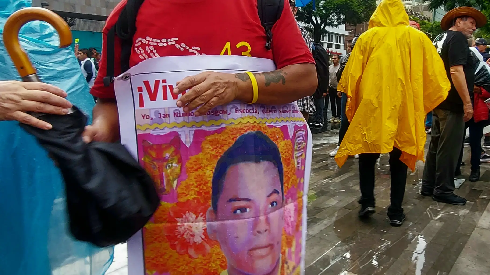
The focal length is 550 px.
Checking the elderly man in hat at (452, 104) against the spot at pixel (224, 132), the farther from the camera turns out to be the elderly man in hat at (452, 104).
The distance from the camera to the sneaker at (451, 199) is 4.8 metres.
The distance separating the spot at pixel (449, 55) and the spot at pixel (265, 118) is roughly 2.9 metres.
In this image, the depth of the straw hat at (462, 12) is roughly 4.7 metres.
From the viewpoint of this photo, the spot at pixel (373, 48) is 4.1 metres away.
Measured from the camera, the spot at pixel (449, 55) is 4.5 metres away.
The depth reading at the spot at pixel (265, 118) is 2.1 metres.
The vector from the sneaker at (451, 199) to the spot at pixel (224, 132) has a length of 3.3 metres.
